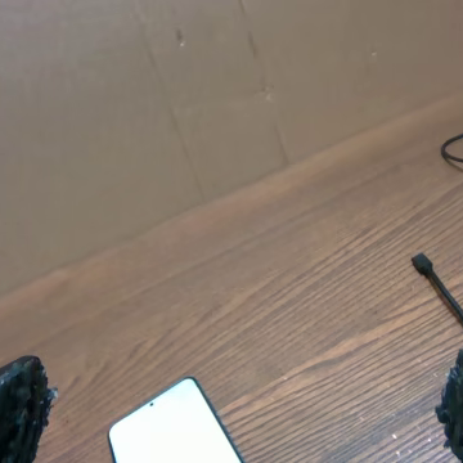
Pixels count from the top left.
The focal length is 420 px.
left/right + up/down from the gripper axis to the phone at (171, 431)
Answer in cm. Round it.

Left: 6 cm, then down: 18 cm.

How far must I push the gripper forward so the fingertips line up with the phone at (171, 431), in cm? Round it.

13 cm.

